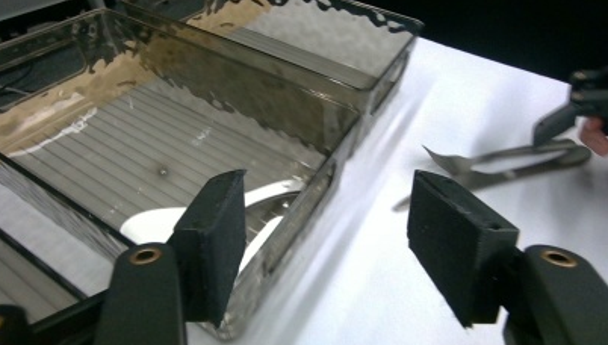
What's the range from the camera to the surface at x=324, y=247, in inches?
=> 9.3 in.
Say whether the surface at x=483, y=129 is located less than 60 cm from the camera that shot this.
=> Yes.
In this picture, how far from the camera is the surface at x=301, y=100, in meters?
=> 0.248 m.
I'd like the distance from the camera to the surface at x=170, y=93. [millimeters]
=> 328 mm.
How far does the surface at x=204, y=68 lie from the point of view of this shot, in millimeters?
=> 277 mm.
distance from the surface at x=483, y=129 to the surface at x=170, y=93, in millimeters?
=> 323 mm.
